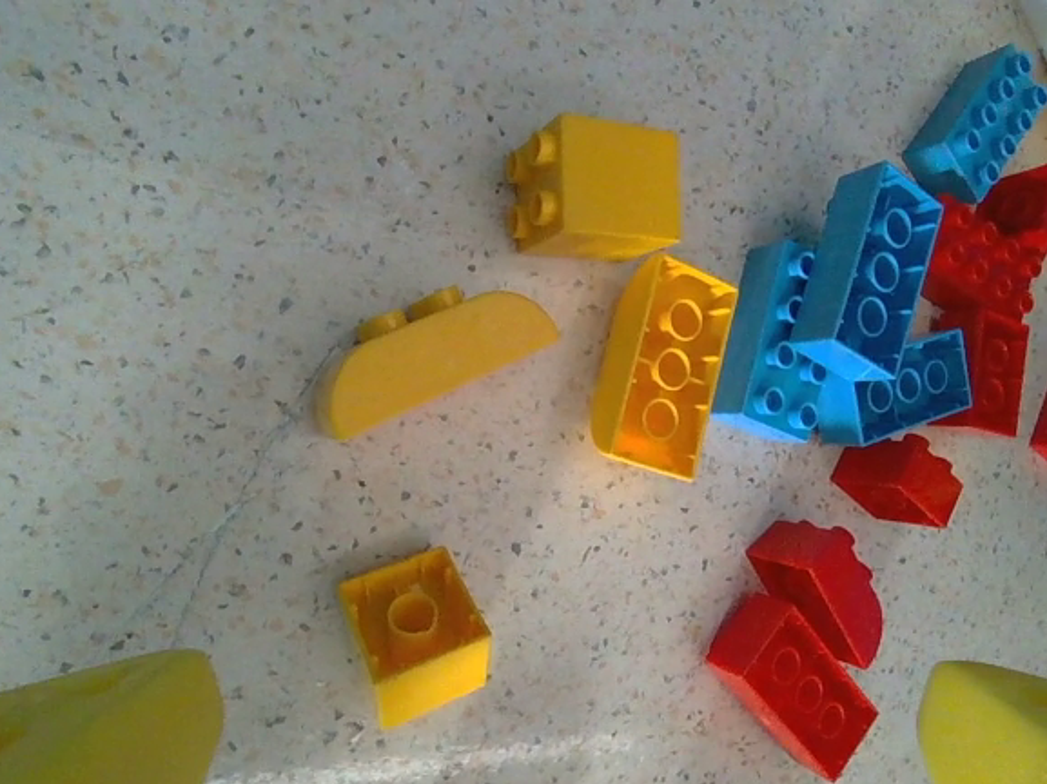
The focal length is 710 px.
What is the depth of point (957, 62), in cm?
30.2
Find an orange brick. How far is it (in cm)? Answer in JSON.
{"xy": [663, 363], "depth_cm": 21.8}
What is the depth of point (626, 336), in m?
0.216
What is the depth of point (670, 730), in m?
0.246
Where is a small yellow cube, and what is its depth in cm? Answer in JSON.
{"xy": [412, 632], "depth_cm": 18.9}
